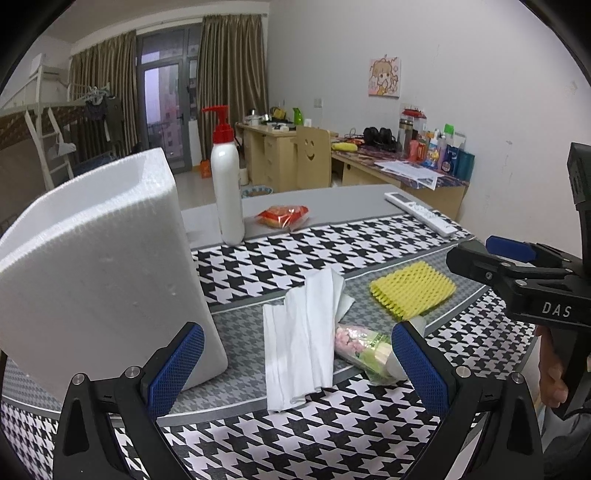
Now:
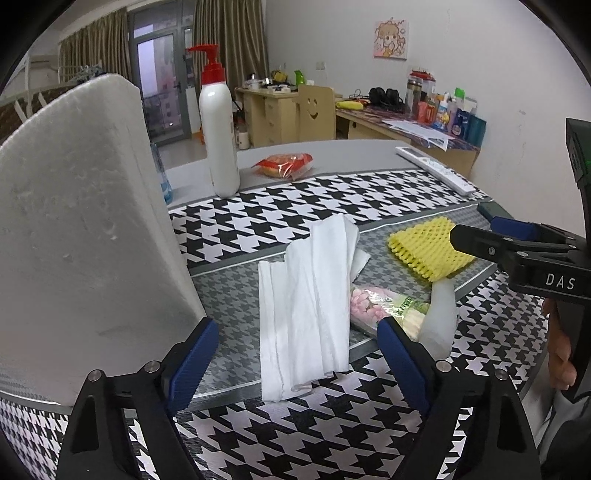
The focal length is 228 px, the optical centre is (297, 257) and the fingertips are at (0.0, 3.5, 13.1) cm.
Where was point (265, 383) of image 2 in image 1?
[269, 398]
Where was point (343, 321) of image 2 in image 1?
[328, 351]
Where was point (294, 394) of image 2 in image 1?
[292, 405]
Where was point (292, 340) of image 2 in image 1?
[290, 365]
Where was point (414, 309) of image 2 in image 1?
[385, 343]
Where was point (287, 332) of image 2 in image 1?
[286, 359]
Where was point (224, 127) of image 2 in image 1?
[232, 185]
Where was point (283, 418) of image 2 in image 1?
[283, 425]
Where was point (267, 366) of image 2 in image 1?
[271, 386]
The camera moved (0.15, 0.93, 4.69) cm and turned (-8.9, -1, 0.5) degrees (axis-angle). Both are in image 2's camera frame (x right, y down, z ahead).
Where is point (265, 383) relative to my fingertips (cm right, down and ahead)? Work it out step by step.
Same point in image 1: (269, 398)
Lens distortion: too large to triangulate
Estimated depth ≈ 11.7 cm
Right of the camera ≈ -1.9 cm
Down from the camera ≈ 7.4 cm
Offset = (right, down, depth) − fingertips = (-1.9, 7.4, 11.7) − (0.0, 3.5, 13.1) = (-1.9, 3.9, -1.4) cm
Is that point where the fingertips would close? no
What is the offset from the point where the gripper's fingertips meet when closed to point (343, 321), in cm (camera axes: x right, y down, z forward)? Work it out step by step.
Same point in image 1: (328, 351)
Lens distortion: too large to triangulate
Estimated depth ≈ 12.3 cm
Right of the camera ≈ 2.6 cm
Down from the camera ≈ 3.6 cm
Offset = (right, down, depth) − fingertips = (2.6, 3.6, 12.3) − (0.0, 3.5, 13.1) = (2.6, 0.1, -0.8) cm
Is that point where the fingertips would close? maybe
